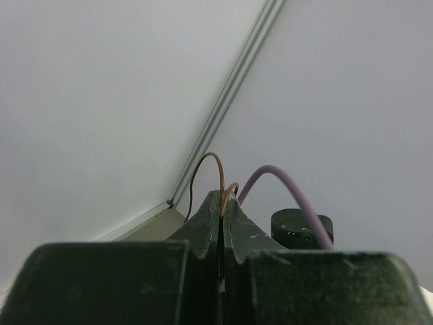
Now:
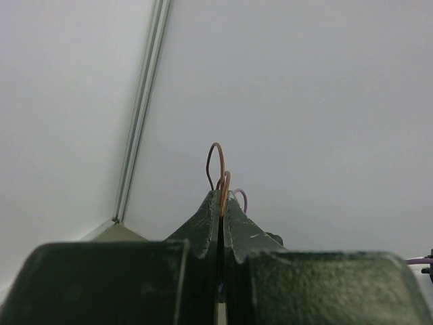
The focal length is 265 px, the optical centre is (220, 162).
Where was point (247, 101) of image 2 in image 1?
[352, 113]
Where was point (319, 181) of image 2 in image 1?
[412, 215]
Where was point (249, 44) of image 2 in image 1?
[372, 51]
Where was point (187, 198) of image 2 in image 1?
[252, 199]
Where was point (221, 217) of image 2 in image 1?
on the gripper
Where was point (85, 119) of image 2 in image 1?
[180, 99]
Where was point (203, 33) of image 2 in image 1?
[321, 29]
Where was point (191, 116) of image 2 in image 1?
[280, 115]
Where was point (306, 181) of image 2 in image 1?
[397, 212]
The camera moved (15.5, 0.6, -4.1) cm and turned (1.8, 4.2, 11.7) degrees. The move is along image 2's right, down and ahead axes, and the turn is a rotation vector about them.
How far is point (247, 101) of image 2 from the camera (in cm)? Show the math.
In image 1: (352, 113)
Lens distortion: small
With the camera's turn undone = (352, 113) rotated by (-1.8, -4.2, -11.7) degrees = (317, 100)
Shift in x = 317 - 247 = 70 px
Pixels from centre = 317 - 220 = 97 px
Depth = (focal length * move right - pixels from centre * move ahead) / shift = (265 * 15.5 - 97 * (-4.1)) / 70 = (4107.5 - (-397.7)) / 70 = 4505.2 / 70 = 64.4 cm
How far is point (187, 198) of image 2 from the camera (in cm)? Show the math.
In image 1: (252, 199)
Lens distortion: small
With the camera's turn undone = (252, 199) rotated by (-1.8, -4.2, -11.7) degrees = (240, 202)
Shift in x = 240 - 187 = 53 px
Pixels from centre = 240 - 220 = 20 px
Depth = (focal length * move right - pixels from centre * move ahead) / shift = (265 * 15.5 - 20 * (-4.1)) / 53 = (4107.5 - (-82)) / 53 = 4189.5 / 53 = 79.0 cm
